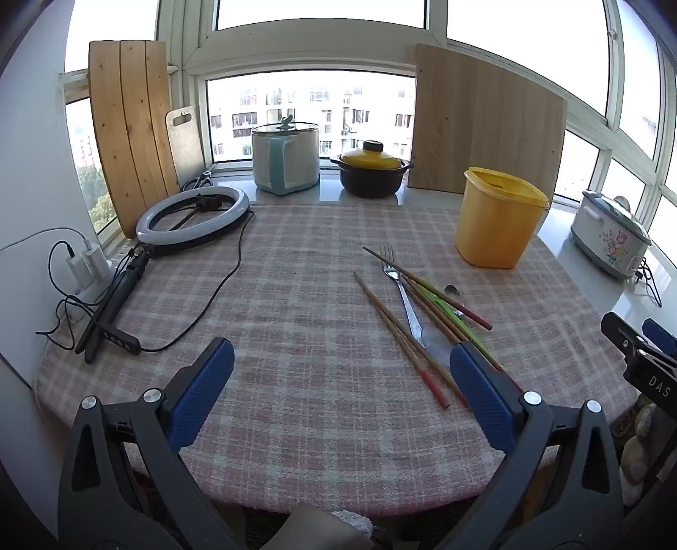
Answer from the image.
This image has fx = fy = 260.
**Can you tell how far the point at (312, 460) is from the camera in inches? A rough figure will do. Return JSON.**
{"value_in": 7}

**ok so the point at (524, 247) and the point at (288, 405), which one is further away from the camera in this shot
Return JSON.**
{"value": "point at (524, 247)"}

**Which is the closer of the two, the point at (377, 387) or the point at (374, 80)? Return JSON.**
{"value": "point at (377, 387)"}

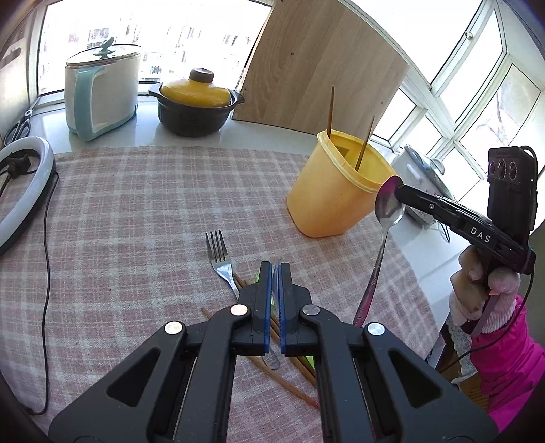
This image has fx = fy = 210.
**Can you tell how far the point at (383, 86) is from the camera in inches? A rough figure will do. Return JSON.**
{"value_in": 22}

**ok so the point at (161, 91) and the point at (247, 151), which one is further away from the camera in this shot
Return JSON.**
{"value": "point at (247, 151)"}

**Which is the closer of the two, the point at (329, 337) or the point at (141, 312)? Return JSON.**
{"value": "point at (329, 337)"}

